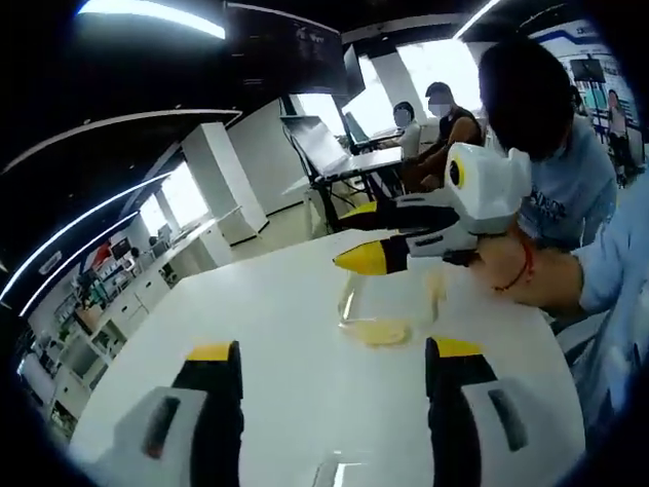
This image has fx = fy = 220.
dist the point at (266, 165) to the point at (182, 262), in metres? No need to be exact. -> 2.71m
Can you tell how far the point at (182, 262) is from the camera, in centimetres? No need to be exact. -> 289cm
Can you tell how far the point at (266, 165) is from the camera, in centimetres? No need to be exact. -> 444cm
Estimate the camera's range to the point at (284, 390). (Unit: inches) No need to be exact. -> 9in
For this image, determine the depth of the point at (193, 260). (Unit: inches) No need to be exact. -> 110in
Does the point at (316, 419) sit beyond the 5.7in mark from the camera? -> Yep
